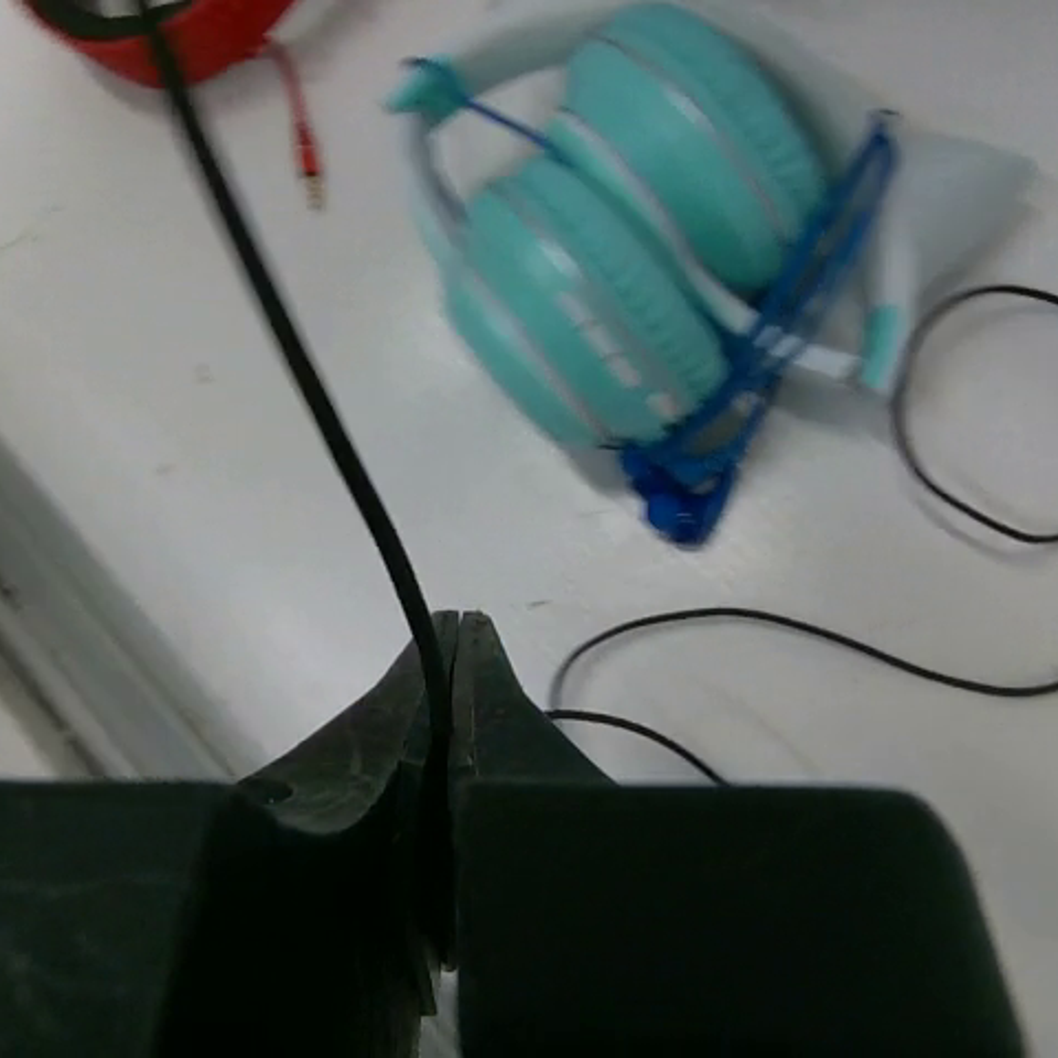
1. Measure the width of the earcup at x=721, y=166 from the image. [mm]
~47 mm
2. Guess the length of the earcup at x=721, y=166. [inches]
~3.0 in
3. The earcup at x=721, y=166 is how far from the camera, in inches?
~8.5 in
